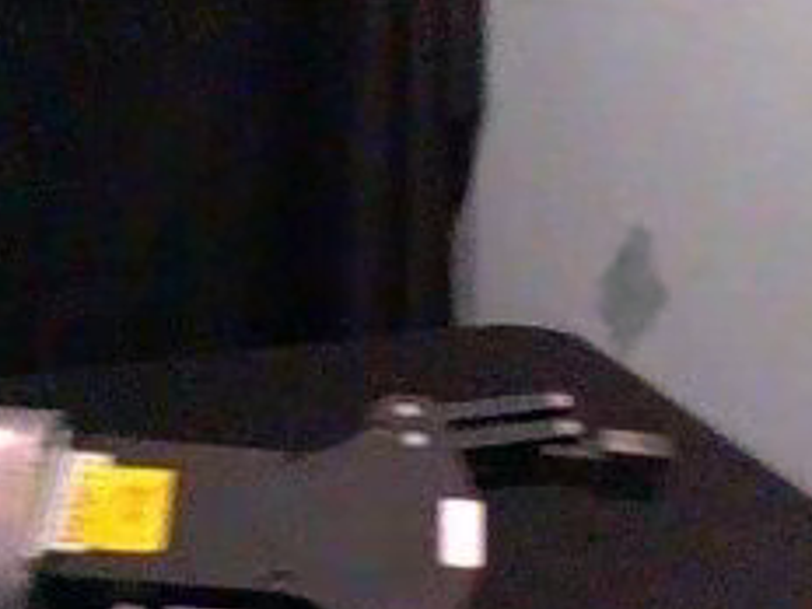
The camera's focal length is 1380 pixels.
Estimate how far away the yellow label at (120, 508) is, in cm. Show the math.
Actual span ≈ 2.3 cm
Edges: (70, 501), (174, 516)
Span in pixels = √((174 - 70)² + (516 - 501)²) = 105 px
Depth = focal length · actual span / span in pixels = 1380 · 2.3 / 105 = 30.2 cm
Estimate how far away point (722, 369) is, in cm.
71.4
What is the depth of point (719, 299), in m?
0.71
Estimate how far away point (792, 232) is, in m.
0.64
